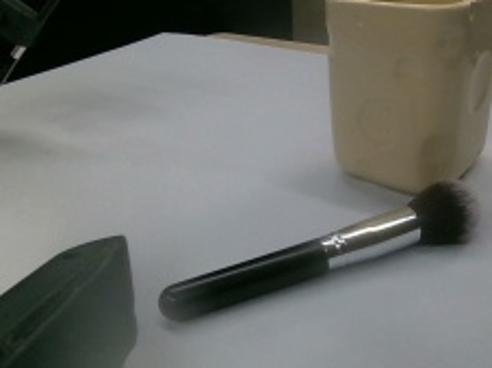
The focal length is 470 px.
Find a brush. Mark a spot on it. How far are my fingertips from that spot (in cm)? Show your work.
Where the fingertips would meet: at (355, 246), depth ≈ 11.2 cm
Brush: at (321, 254), depth ≈ 22.5 cm
Forward = object depth − fingertip depth = 22.5 − 11.2 = 11.3 cm
Right of the fingertips ≈ -0.7 cm
Down from the fingertips ≈ 1.0 cm
Distance = √(forward² + right² + down²) = √(11.3² + (-0.7)² + 1.0²) = 11.4 cm
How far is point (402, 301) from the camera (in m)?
0.21
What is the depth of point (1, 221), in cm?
29.4
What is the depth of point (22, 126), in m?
0.42
